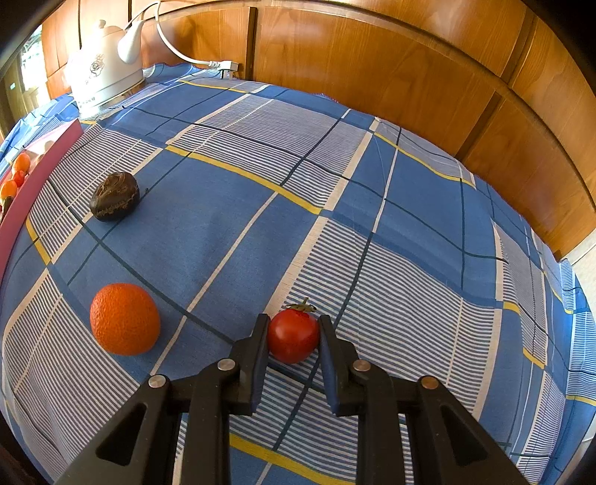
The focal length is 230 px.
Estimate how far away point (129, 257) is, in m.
0.126
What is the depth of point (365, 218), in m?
0.169
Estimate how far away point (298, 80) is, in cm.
29.1
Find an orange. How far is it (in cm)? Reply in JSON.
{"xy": [123, 313], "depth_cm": 8.1}
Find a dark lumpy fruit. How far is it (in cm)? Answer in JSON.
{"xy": [114, 199], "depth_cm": 12.4}
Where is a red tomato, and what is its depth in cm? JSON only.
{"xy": [292, 334], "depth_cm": 10.2}
